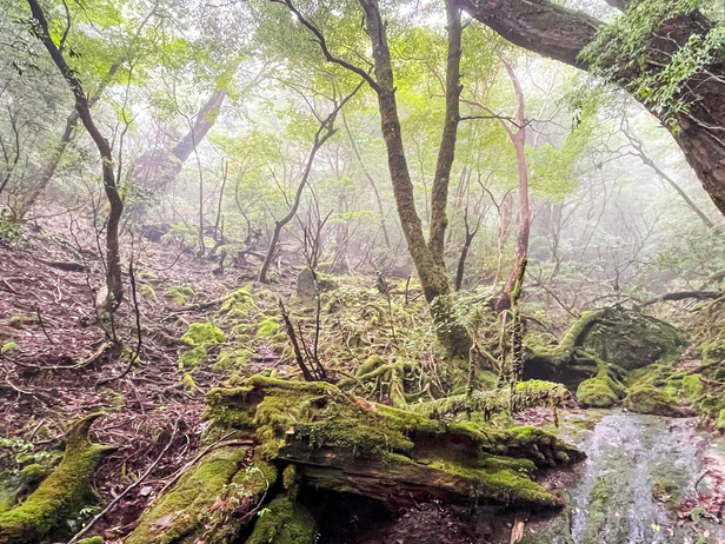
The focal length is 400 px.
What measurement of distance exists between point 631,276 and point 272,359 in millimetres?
15883

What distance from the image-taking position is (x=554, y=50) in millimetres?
7058

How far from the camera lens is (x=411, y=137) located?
15701 millimetres

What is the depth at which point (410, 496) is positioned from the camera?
12.3 feet

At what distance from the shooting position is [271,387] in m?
4.25

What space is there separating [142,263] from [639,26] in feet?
44.0

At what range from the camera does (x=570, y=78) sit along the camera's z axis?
1597cm

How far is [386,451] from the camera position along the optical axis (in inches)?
147

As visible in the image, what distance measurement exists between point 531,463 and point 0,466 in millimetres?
5395

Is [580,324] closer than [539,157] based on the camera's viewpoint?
Yes

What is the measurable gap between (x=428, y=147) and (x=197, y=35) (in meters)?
8.75

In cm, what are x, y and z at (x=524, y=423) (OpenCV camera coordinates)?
(258, 240, 621)

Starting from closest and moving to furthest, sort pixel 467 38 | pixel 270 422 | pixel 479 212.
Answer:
pixel 270 422
pixel 467 38
pixel 479 212

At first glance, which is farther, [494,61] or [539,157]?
[539,157]

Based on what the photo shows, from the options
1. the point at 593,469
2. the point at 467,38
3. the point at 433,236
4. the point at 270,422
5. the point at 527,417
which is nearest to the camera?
the point at 270,422

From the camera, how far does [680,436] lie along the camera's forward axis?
5029 mm

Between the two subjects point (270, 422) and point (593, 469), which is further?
point (593, 469)

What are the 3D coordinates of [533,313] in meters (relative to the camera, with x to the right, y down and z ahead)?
(4.46, 1.09, 10.17)

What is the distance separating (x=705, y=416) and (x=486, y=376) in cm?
329

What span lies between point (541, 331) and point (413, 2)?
925cm

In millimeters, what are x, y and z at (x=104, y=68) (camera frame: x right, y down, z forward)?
(-6545, -5168, 10713)

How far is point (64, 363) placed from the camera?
611 cm

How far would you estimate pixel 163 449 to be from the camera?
4651mm
